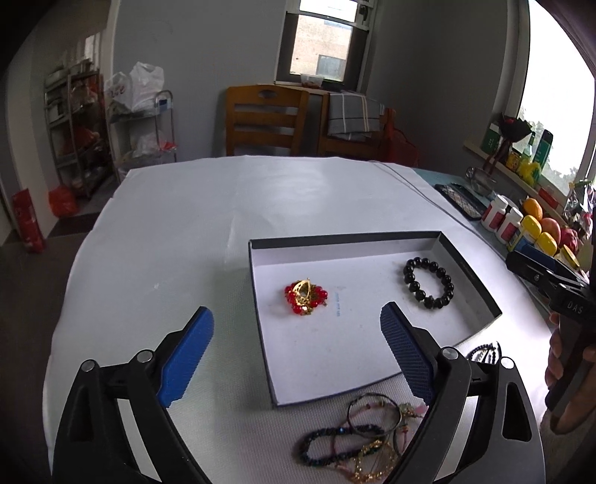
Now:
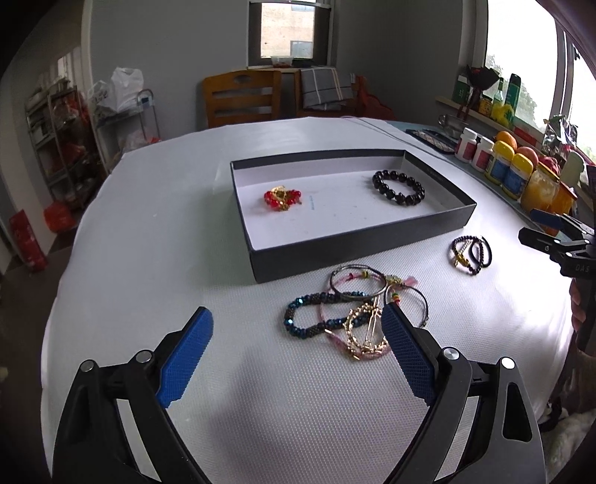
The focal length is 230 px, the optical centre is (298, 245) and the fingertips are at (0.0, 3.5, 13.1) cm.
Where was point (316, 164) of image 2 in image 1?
[345, 248]
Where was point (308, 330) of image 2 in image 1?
[321, 461]
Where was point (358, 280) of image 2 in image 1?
[374, 411]
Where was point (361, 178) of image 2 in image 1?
[391, 265]
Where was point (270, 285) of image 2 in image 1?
[287, 414]
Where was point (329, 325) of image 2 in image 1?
[341, 457]
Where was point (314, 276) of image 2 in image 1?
[332, 406]
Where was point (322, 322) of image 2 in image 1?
[334, 455]
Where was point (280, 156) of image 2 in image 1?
[305, 238]
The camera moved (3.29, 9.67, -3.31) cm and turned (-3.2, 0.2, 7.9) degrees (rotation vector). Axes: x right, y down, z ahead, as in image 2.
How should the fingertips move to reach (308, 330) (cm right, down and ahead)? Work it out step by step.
In image 1: (321, 461)
Lens distortion: too large to triangulate
Depth by eye ≈ 15.9 cm
Right of the camera ≈ 0.7 cm
Down from the camera ≈ 6.1 cm
From the fingertips = (right, down, depth) - fingertips = (0.7, 6.1, 15.9) - (0.0, 3.5, 13.1) = (0.7, 2.6, 2.8) cm
Between the fingers? no
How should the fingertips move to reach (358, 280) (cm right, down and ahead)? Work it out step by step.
In image 1: (374, 411)
Lens distortion: too large to triangulate
Depth by eye ≈ 20.0 cm
Right of the camera ≈ 5.4 cm
Down from the camera ≈ 3.1 cm
From the fingertips = (right, down, depth) - fingertips = (5.4, 3.1, 20.0) - (0.0, 3.5, 13.1) = (5.4, -0.4, 6.9) cm
Between the fingers? no
